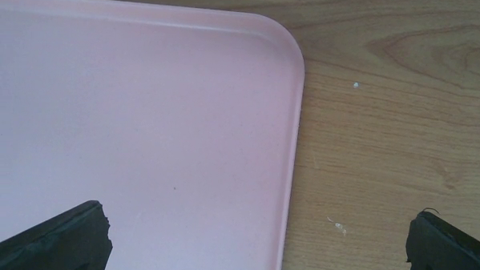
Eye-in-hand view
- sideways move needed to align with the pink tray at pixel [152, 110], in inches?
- left 2.7 in
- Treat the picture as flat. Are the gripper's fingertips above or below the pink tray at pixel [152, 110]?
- below
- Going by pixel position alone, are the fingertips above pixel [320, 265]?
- yes
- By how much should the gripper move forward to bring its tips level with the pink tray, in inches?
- ~4.1 in
